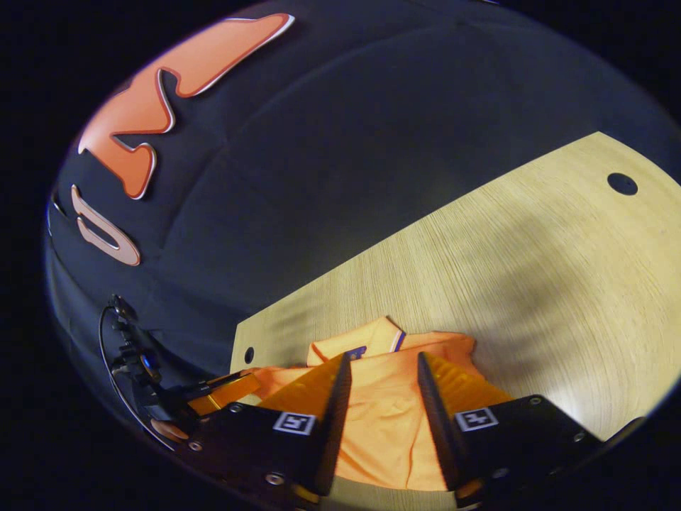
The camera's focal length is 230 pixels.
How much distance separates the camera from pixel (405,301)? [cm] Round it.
Approximately 29 cm.
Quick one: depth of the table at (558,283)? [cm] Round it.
It's roughly 15 cm from the lens.
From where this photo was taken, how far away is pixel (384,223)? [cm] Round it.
It's 35 cm away.
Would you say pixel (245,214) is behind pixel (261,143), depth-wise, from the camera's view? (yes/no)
Yes.
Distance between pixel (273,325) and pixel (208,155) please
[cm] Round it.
Approximately 41 cm.
